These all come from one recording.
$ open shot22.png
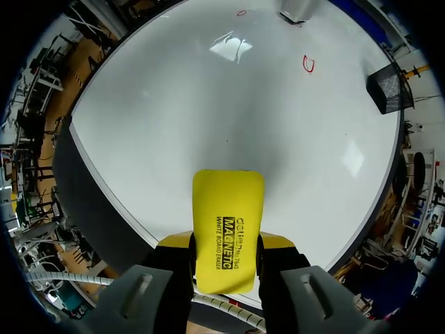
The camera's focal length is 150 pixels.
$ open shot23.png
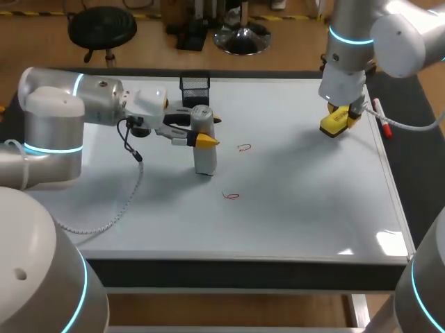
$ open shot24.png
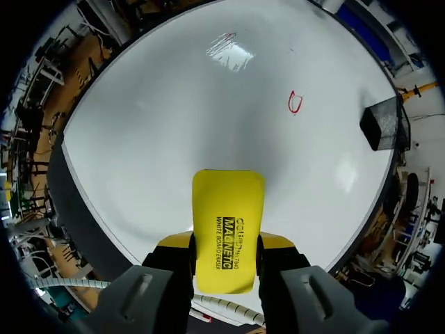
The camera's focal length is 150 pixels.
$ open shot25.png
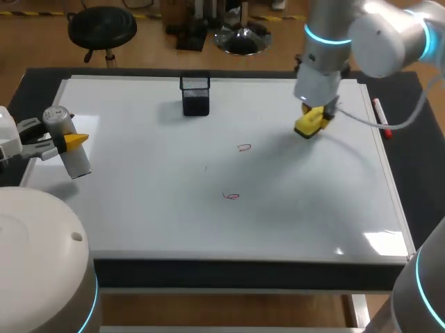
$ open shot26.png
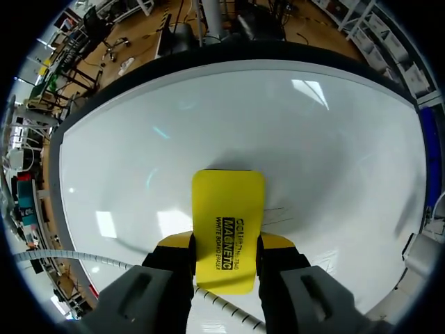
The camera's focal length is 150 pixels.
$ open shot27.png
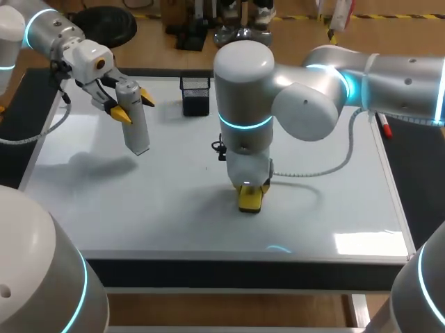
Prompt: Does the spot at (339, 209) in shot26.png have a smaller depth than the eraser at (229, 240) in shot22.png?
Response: Nope.

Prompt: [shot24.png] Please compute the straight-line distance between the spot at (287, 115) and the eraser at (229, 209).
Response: 15.3 centimetres.

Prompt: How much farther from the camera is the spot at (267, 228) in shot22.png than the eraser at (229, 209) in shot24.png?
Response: 8.1 centimetres.

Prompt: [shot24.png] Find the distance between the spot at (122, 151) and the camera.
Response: 16.7 centimetres.

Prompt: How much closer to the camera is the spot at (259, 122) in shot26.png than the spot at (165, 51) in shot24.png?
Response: 4.6 centimetres.

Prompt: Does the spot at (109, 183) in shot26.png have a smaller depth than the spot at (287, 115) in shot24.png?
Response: Yep.

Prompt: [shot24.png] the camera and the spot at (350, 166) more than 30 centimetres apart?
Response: Nope.

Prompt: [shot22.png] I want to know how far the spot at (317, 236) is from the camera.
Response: 16.8 centimetres.

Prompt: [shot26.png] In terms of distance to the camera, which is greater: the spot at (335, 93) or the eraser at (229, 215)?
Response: The spot at (335, 93).

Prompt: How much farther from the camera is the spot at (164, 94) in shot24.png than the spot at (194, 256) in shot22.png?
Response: 8.6 centimetres.

